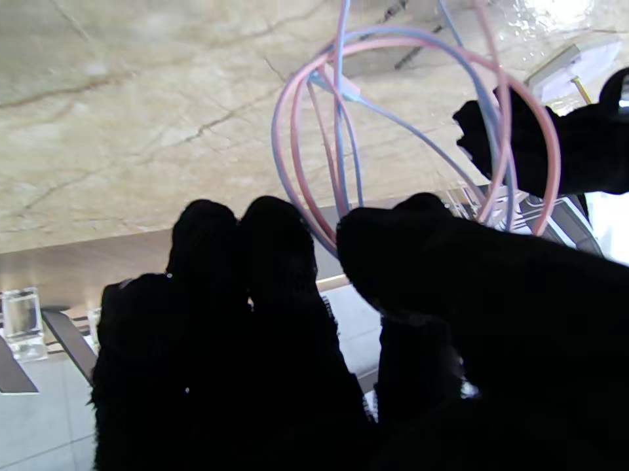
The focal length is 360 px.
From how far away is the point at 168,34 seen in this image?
208mm

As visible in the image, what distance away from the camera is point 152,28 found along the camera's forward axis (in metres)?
0.20

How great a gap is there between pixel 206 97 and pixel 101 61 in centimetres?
7.2

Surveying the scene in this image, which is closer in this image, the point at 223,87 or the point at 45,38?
the point at 45,38

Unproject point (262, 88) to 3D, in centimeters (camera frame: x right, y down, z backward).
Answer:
(-4.0, -11.4, -27.7)

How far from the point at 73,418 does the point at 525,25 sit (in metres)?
0.59

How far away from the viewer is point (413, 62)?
0.996 ft

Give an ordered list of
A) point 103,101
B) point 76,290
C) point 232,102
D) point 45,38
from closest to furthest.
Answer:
1. point 45,38
2. point 103,101
3. point 232,102
4. point 76,290

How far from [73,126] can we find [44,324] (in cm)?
28.3

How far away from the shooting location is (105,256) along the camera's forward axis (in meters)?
0.46

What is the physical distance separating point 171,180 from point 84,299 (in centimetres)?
21.0

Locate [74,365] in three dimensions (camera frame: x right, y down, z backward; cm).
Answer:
(-27.7, 15.0, -41.0)

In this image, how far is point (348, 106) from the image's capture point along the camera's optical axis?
1.111 feet

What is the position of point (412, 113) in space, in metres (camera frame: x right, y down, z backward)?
(0.106, -0.132, -0.385)

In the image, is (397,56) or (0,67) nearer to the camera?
(0,67)

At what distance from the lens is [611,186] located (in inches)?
7.67

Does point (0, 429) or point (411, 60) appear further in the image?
point (0, 429)

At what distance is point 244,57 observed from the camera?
24.2 centimetres

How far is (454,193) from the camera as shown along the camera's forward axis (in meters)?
0.77

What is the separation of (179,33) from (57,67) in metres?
0.07

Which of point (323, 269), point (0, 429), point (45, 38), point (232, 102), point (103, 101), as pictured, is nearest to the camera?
point (45, 38)

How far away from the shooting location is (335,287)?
617mm

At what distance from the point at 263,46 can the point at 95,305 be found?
38.0 centimetres
